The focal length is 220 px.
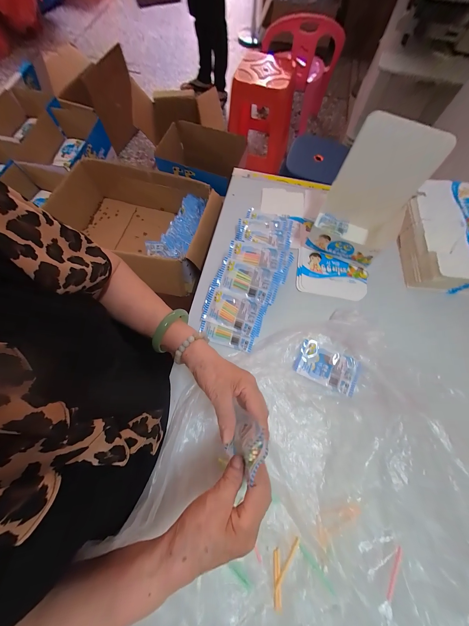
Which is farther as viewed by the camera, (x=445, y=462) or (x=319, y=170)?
(x=319, y=170)

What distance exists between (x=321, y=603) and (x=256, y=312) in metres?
0.42

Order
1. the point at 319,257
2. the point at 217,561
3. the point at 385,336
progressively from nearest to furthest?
the point at 217,561 < the point at 319,257 < the point at 385,336

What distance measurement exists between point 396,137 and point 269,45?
176.8 centimetres

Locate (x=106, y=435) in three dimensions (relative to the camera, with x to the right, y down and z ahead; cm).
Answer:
(-13.3, 12.7, 22.4)

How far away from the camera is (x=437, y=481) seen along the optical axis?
312mm

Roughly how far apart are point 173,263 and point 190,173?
1.516 feet

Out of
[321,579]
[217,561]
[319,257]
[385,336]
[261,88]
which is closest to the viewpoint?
[217,561]

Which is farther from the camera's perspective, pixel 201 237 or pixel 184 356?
pixel 201 237

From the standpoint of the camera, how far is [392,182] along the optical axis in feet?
1.38

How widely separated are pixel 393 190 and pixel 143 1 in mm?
1732

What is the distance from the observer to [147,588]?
19.5 centimetres

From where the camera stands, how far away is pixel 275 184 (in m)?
0.55

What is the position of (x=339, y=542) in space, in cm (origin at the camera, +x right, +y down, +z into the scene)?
(15.4, 33.5, 31.7)

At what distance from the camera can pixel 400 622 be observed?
0.899 ft

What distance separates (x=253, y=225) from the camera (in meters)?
0.47

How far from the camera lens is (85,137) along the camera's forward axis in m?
0.99

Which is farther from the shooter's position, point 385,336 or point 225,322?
point 385,336

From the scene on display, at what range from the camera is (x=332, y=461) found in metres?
0.34

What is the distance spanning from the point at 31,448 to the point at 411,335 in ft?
2.28

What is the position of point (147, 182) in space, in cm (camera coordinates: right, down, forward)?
(-29.1, -43.8, 72.5)

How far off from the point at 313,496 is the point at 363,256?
0.43m

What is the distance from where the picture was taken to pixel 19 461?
0.533 feet
